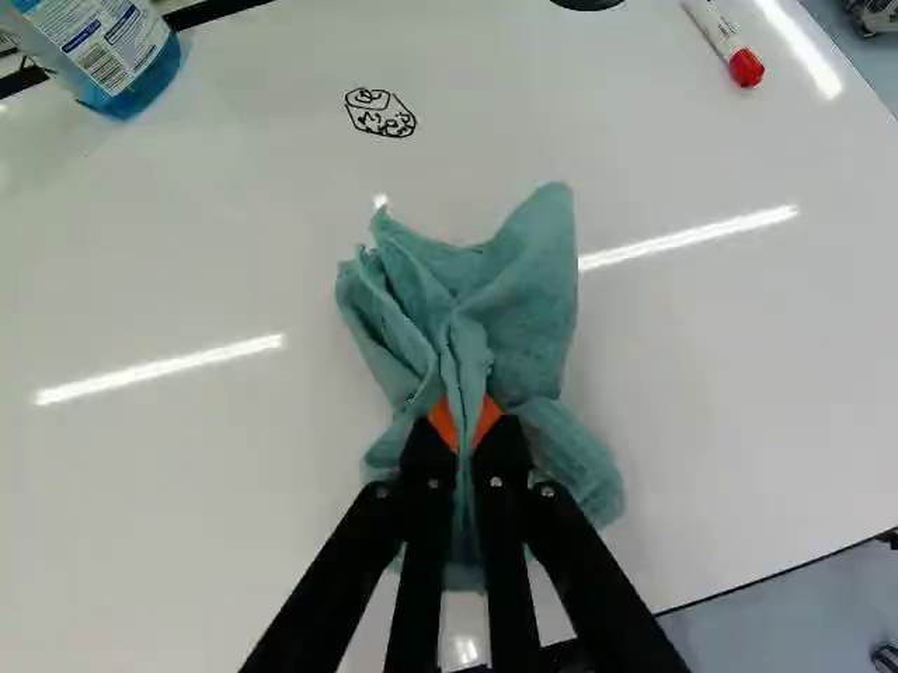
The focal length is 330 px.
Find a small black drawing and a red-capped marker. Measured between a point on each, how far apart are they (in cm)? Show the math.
Small black drawing: pixel (379, 112), depth ≈ 28.9 cm
Red-capped marker: pixel (721, 34), depth ≈ 27.1 cm
Gap in the image plane ≈ 30.0 cm
Depth gap = 28.9 - 27.1 = 1.8 cm
Distance = √(gap in the image plane² + depth gap²) = √(30.0² + 1.8²) = 30.1 cm
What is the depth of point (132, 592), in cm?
20.1
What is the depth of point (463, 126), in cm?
27.9
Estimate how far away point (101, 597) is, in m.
0.200
